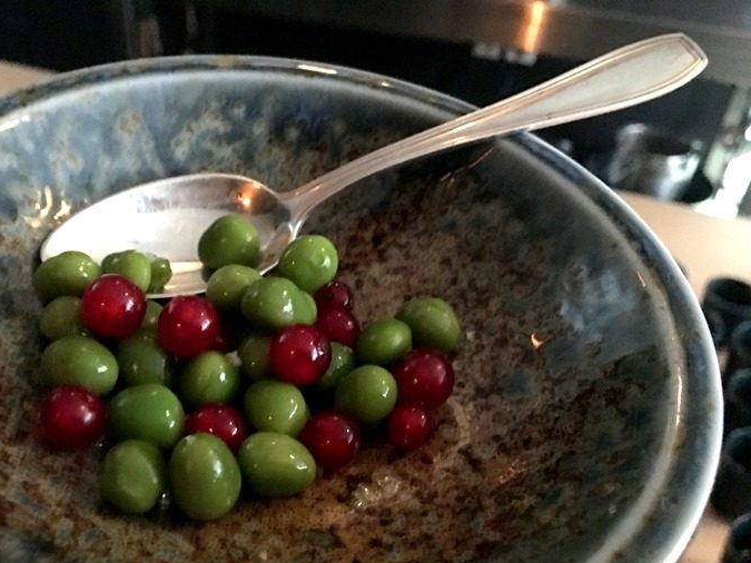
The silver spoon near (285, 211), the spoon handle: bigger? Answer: the silver spoon
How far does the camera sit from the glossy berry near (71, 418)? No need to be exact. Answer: 24 centimetres
